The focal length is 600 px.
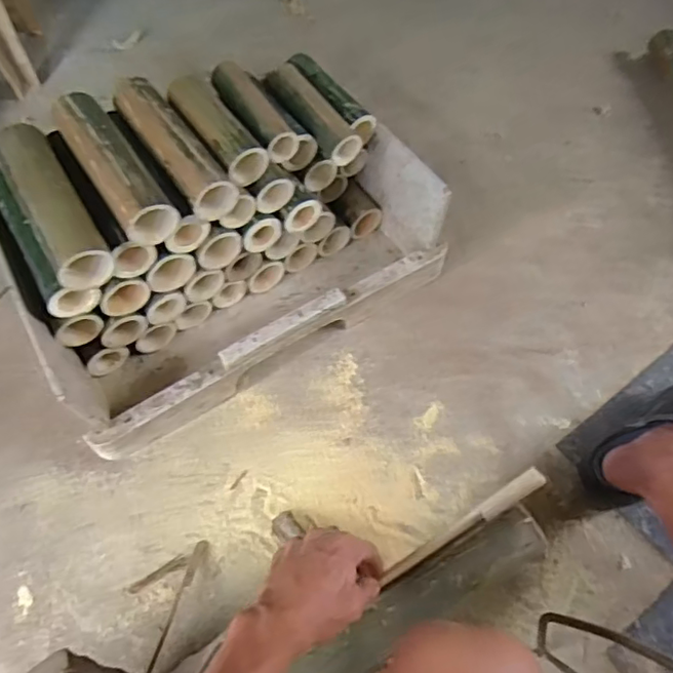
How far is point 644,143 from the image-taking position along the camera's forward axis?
1.223m

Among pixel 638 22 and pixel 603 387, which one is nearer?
pixel 603 387

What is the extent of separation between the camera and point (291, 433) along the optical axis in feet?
2.877

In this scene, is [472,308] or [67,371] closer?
[67,371]

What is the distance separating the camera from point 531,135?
4.020 feet

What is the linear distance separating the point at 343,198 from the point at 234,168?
0.293 meters

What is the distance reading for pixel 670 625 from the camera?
75.0cm

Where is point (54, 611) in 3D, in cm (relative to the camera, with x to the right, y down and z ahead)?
(-35.4, 34.6, 75.9)

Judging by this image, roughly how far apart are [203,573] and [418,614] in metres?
0.340

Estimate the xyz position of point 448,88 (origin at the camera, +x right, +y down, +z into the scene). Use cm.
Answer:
(23.8, -52.5, 128.0)

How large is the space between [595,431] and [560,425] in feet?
0.159

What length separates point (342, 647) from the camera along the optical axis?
53.8cm

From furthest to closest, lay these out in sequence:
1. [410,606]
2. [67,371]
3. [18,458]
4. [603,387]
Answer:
[603,387] → [18,458] → [67,371] → [410,606]

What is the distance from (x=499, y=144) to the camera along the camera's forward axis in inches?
47.35

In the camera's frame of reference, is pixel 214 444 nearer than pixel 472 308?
Yes

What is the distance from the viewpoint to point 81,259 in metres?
0.713

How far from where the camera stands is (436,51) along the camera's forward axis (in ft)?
4.525

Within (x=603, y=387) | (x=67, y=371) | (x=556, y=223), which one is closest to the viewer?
(x=67, y=371)

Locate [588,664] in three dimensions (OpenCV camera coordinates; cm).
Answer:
(30.7, 39.9, 73.6)

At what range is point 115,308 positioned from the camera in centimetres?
84.0

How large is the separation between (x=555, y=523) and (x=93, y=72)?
1.237 meters

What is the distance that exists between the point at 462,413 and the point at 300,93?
0.534 metres

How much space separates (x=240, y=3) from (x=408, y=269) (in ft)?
3.111
